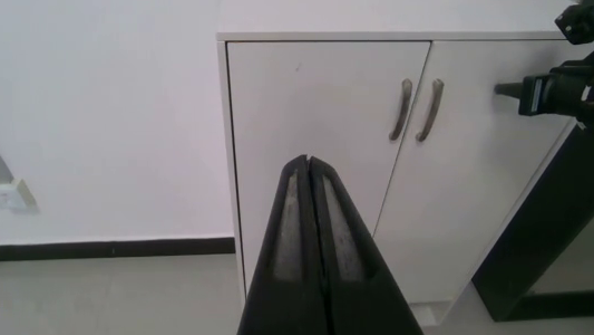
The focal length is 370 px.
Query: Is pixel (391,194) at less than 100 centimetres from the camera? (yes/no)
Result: Yes.
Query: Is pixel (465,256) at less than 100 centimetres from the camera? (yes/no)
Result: Yes.
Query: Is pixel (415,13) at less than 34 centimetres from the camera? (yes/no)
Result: No.
